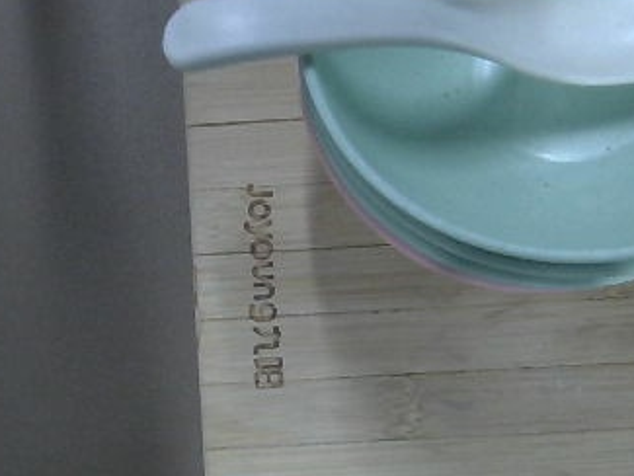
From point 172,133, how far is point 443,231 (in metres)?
0.15

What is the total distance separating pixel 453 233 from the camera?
0.21 meters

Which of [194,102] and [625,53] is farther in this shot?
[194,102]

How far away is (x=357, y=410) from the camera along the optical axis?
308 millimetres

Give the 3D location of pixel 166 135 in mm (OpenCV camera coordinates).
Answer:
(-54, -37, 325)

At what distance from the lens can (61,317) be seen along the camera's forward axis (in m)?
0.32

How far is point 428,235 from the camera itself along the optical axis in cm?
21.9

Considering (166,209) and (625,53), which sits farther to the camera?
(166,209)

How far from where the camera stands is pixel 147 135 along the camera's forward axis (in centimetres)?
32.5

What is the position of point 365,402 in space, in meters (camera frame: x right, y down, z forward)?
(0.017, 0.057, 0.308)

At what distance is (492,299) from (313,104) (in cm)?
12.0

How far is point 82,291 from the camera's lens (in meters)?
0.32

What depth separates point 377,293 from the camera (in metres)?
0.31

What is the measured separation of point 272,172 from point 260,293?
1.65 inches

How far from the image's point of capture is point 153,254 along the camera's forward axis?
0.32m

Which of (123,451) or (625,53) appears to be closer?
(625,53)

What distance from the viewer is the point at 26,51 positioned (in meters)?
0.33

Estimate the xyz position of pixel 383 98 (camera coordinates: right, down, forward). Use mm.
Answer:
(18, -38, 256)

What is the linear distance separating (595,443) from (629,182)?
0.345ft

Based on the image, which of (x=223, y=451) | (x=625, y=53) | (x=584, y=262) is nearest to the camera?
(x=584, y=262)

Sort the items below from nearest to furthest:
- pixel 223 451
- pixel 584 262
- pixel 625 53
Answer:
1. pixel 584 262
2. pixel 625 53
3. pixel 223 451

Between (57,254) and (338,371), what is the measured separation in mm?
109

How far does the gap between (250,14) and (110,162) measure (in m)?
0.12
